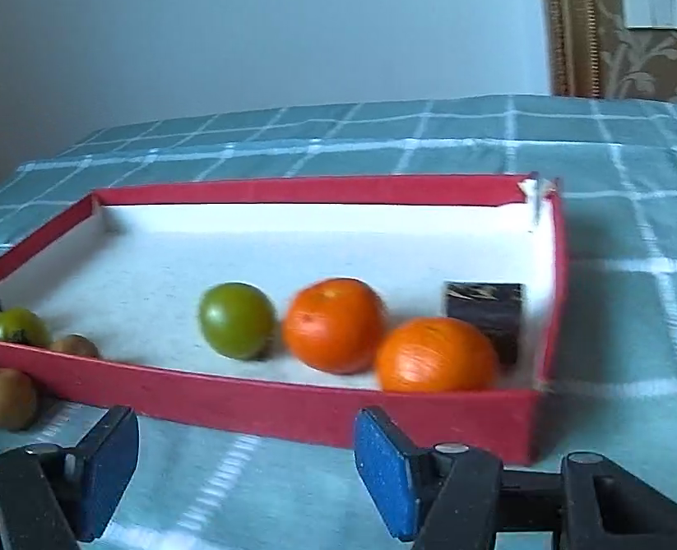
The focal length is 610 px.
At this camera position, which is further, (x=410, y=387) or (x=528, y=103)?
(x=528, y=103)

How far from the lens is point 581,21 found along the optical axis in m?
0.78

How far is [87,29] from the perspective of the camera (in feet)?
2.85

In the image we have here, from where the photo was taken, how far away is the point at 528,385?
235 mm

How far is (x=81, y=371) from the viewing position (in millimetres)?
244

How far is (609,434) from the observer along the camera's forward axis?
211 mm

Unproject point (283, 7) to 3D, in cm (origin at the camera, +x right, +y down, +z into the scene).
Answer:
(-7.3, -39.8, 85.5)

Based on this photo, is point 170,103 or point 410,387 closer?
point 410,387

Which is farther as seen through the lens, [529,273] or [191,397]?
[529,273]

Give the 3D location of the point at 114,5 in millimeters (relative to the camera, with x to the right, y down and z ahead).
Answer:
(-339, -426, 853)

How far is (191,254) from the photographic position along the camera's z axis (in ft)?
1.26

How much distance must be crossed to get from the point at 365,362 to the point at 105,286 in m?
0.19

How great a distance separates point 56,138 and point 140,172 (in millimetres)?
485

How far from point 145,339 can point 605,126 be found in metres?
0.46

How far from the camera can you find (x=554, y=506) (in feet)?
0.29

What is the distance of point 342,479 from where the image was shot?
0.694ft

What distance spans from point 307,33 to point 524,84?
1.118ft
